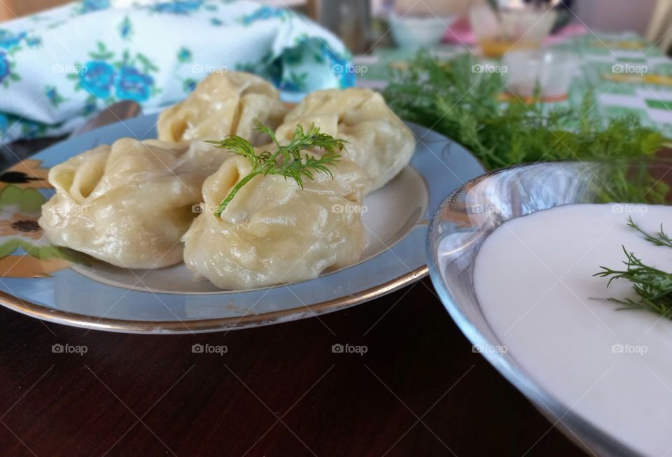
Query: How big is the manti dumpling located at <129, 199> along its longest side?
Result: About 7.7 cm
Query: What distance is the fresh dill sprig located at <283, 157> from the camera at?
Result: About 27.5 cm
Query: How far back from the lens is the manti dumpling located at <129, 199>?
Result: About 28.0 cm
